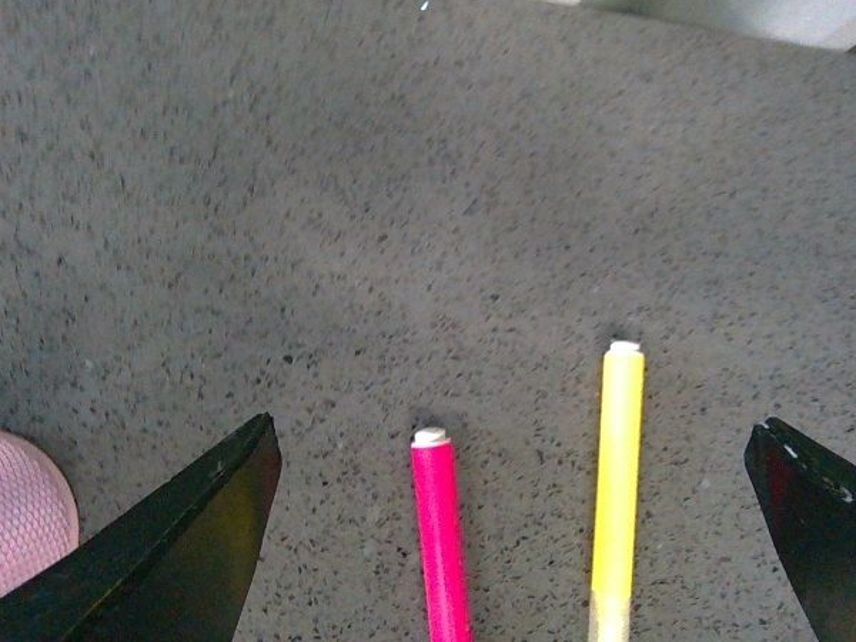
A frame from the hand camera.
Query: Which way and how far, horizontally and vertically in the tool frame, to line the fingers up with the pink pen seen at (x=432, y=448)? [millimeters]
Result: Left by 17mm / down by 75mm.
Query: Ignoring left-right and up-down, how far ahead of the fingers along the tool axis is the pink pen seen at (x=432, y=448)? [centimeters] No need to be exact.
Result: Approx. 7cm.
